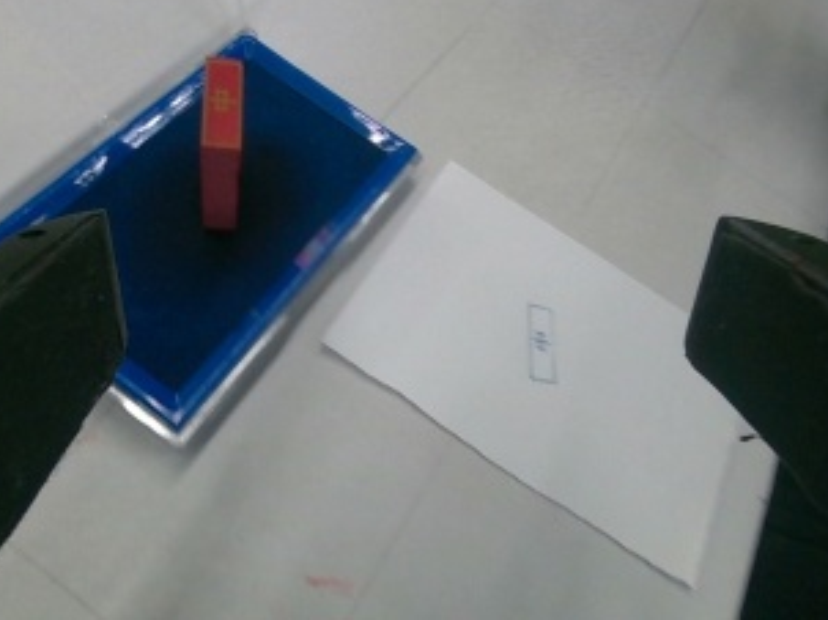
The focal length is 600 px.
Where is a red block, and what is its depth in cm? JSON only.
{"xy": [220, 138], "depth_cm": 15.7}
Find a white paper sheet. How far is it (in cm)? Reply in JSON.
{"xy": [494, 325], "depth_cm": 21.9}
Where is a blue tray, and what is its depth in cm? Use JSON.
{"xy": [212, 283], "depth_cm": 18.5}
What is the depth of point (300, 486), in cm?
17.9
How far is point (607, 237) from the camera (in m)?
0.25
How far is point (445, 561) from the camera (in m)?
0.18
